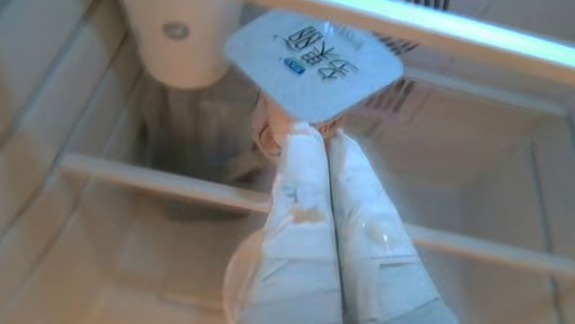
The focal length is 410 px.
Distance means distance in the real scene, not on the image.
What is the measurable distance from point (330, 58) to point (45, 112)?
13.4 centimetres

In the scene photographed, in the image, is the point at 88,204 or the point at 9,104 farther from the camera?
the point at 88,204

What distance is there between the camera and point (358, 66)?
179 mm

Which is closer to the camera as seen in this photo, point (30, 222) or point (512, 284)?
point (30, 222)

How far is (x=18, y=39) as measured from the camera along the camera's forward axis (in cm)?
16.4

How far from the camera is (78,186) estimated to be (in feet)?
0.77

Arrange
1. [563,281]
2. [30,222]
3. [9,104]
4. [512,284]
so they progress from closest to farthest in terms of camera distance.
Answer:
[9,104] → [30,222] → [563,281] → [512,284]

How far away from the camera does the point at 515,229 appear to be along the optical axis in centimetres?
30.1

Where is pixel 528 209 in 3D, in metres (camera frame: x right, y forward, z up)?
(0.173, 0.290, -0.034)

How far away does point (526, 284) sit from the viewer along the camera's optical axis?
0.911ft

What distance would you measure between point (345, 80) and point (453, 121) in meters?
0.18

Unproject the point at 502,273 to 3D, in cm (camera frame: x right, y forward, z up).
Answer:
(16.4, 30.8, -8.5)

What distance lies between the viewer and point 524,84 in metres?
0.28

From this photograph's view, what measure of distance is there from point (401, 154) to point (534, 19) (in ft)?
0.53

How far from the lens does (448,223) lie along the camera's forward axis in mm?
385

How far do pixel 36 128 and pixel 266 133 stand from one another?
10.6cm

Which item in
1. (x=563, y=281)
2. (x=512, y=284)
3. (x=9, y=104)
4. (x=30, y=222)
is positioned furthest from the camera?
(x=512, y=284)

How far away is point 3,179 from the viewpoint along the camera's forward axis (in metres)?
0.18

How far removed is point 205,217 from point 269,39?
0.21 m

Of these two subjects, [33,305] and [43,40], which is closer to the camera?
[43,40]

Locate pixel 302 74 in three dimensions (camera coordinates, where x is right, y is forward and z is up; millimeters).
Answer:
(6, 171, 36)

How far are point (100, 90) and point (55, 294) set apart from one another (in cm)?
12.9

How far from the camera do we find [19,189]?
18.8 cm
